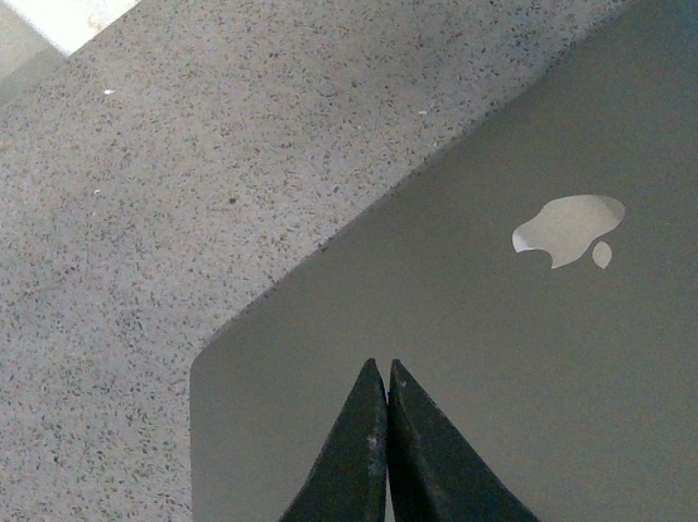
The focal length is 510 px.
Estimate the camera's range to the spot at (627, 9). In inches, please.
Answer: 10.3 in
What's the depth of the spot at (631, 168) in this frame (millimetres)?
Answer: 233 mm
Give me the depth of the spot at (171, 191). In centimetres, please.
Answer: 28.2 cm
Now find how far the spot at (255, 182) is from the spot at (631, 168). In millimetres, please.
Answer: 184 mm
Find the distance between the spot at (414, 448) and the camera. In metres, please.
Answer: 0.074 m
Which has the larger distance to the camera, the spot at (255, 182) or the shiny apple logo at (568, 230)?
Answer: the spot at (255, 182)
